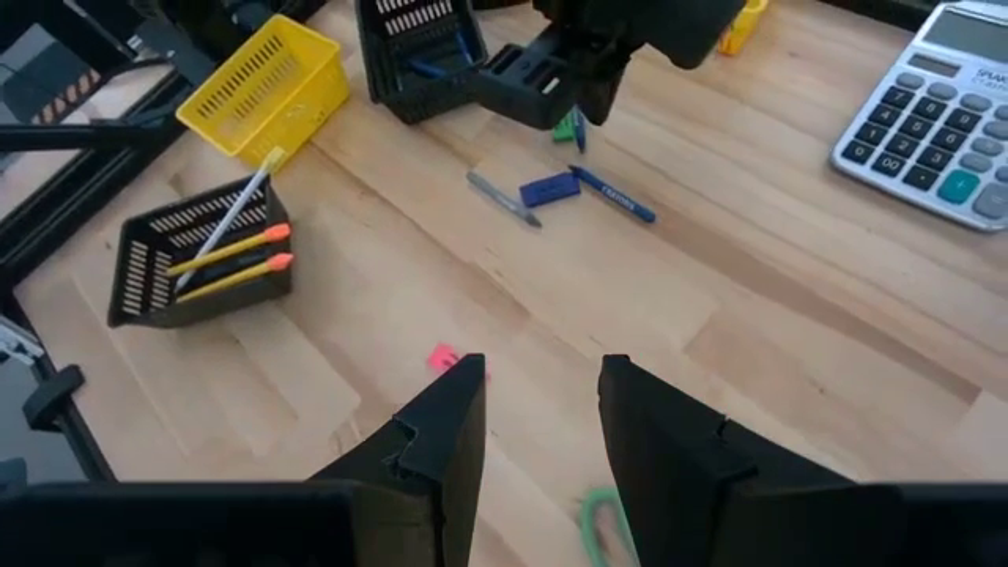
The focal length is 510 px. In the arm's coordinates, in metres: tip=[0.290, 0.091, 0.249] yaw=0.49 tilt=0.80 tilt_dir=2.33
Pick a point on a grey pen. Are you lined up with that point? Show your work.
Grey pen: at (478, 180)
Going straight down, the gripper lands at: (618, 464)
Gap right in the image ≈ -0.103 m
Gap up in the image ≈ 0.245 m
Image right, in the arm's axes = (cos(yaw), sin(yaw)) = (cos(0.49), sin(0.49)) = (0.882, 0.471)
Image up, in the arm's axes = (-sin(yaw), cos(yaw)) = (-0.471, 0.882)
Move = gap right × image right + gap up × image up = -0.103 × (0.882, 0.471) + 0.245 × (-0.471, 0.882) = (-0.206, 0.168) m
New position = tip + move = (0.290, 0.091) + (-0.206, 0.168) = (0.084, 0.259) m
Distance to move = √((-0.206)² + 0.168²) = 0.266 m
Lined up (within 0.02 m)? 0.266 ≥ 0.02, so no
